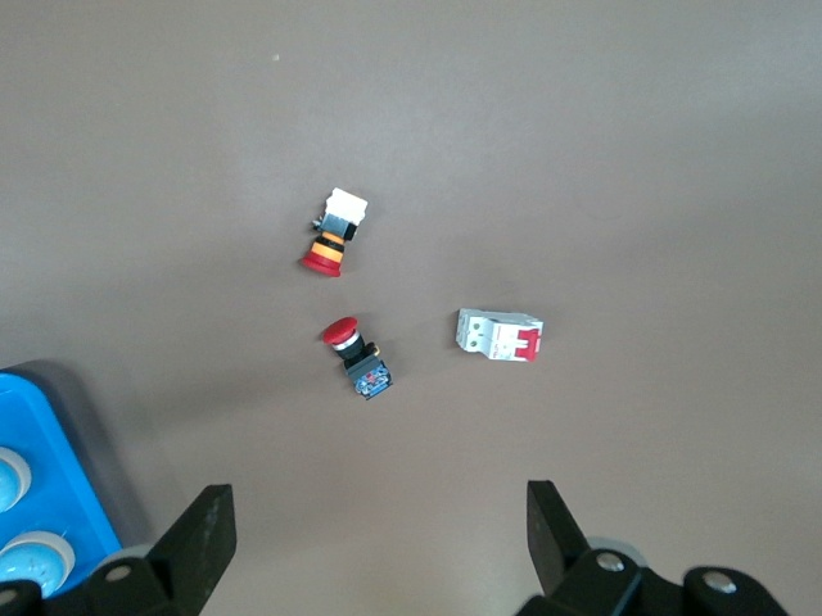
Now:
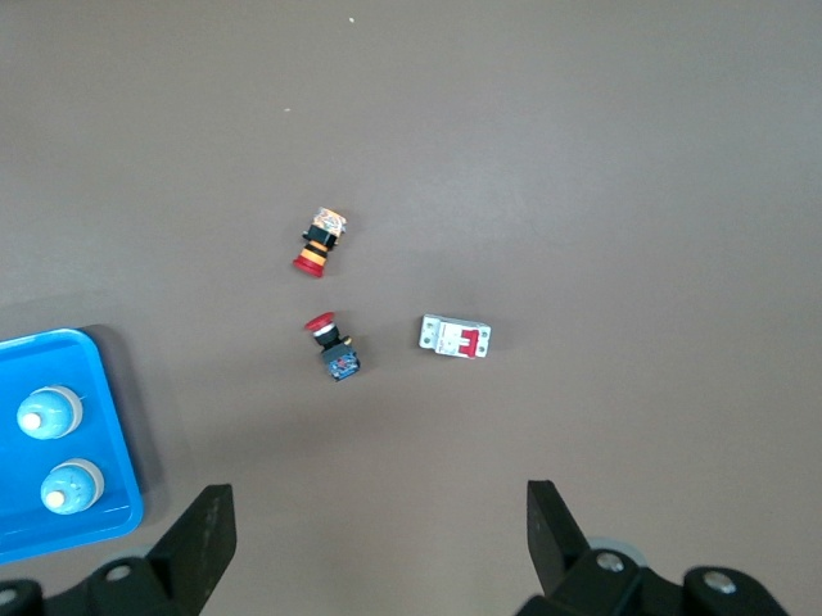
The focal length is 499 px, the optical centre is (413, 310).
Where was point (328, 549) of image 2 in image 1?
[361, 579]
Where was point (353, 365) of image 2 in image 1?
[385, 378]
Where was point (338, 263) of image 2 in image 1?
[356, 256]
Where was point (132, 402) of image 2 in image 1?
[101, 452]
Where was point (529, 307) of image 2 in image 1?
[573, 291]
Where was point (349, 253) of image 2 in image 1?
[369, 242]
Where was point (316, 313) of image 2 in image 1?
[332, 319]
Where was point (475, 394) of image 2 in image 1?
[517, 392]
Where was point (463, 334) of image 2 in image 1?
[519, 335]
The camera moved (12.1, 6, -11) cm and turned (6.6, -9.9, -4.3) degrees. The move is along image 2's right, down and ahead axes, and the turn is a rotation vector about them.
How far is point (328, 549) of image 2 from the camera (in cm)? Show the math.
In image 1: (361, 579)
Lens distortion: small
Corrected for the turn = (361, 579) rotated by (-6.6, 9.9, 4.3) degrees = (423, 654)
Shift in y = 654 - 549 = 105 px
Pixels from centre = 654 - 310 = 344 px
Depth = (focal length * move down - pixels from centre * move ahead) / shift = (499 * 6 - 344 * (-11)) / 105 = (2994 - (-3784)) / 105 = 6778 / 105 = 64.6 cm
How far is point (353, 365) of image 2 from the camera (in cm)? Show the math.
In image 1: (385, 378)
Lens distortion: small
Corrected for the turn = (385, 378) rotated by (-6.6, 9.9, 4.3) degrees = (464, 439)
Shift in x = 464 - 353 = 111 px
Pixels from centre = 464 - 413 = 51 px
Depth = (focal length * move right - pixels from centre * move ahead) / shift = (499 * 12.1 - 51 * (-11)) / 111 = (6037.9 - (-561)) / 111 = 6598.9 / 111 = 59.4 cm
